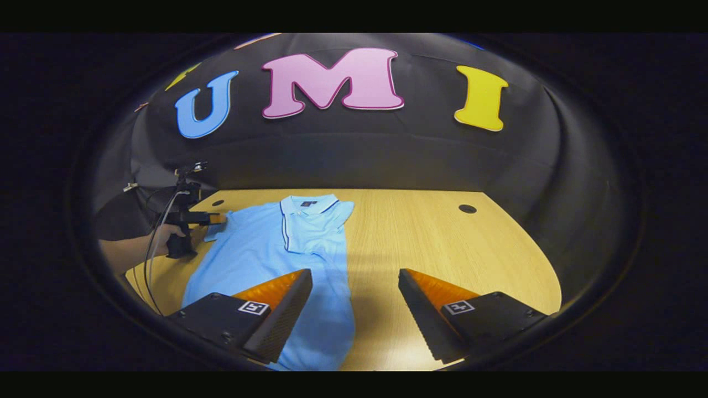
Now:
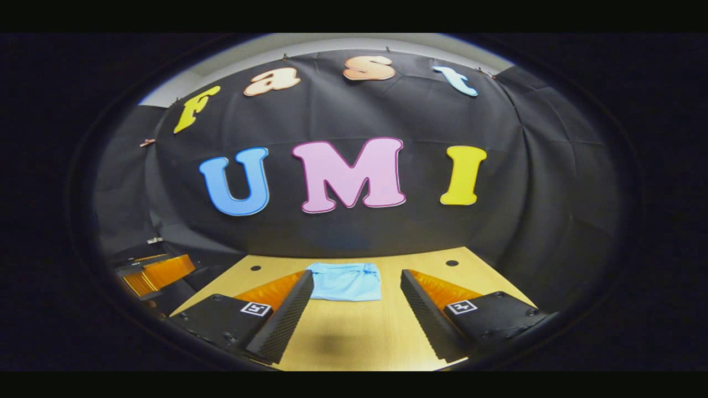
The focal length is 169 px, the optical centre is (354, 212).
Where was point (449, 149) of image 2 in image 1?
[460, 67]
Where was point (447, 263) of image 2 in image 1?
[460, 208]
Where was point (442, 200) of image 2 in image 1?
[457, 116]
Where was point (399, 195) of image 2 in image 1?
[394, 98]
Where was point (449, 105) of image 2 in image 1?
out of view
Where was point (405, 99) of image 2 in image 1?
out of view
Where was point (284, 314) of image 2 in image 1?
on the gripper
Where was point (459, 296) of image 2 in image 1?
on the gripper
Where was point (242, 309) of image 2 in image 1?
on the gripper
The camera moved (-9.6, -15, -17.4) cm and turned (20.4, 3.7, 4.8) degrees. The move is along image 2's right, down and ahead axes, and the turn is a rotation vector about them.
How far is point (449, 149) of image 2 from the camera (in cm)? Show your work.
Same point in image 1: (460, 67)
Lens distortion: too large to triangulate
Depth by eye: about 47.7 cm
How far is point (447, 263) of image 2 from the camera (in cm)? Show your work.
Same point in image 1: (460, 208)
Lens distortion: too large to triangulate
Depth by eye: about 62.7 cm
